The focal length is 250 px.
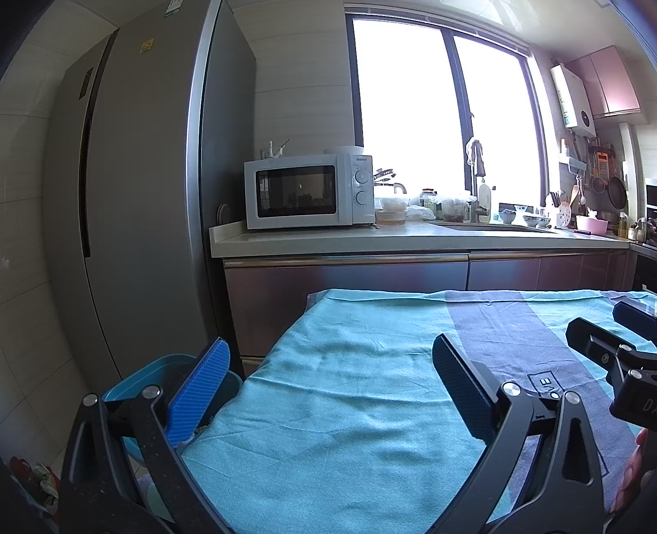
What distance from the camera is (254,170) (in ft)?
2.678

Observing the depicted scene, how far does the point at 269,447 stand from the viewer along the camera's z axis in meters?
0.156

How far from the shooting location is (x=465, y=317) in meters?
0.357

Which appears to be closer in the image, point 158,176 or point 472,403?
point 472,403

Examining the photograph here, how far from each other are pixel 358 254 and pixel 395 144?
894 millimetres

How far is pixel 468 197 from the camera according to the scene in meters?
1.112

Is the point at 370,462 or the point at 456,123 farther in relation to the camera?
the point at 456,123

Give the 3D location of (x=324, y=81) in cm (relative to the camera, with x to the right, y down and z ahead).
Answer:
(-3.3, -94.9, 105.2)

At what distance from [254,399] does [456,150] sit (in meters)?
1.550

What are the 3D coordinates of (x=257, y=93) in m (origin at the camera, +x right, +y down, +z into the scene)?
(-0.382, -0.893, 1.049)

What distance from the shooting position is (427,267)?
68.2 cm

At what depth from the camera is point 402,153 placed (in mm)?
1256

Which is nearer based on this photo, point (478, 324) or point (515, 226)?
point (478, 324)

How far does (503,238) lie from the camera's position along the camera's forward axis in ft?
2.189

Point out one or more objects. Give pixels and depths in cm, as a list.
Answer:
- blue bin [136, 382]: 27.9 cm
- white microwave [308, 191]: 83.6 cm
- tall grey refrigerator [144, 206]: 54.6 cm

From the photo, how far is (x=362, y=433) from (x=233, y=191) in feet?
2.967

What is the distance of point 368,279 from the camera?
68.9cm

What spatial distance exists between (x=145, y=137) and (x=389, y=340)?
0.776 m
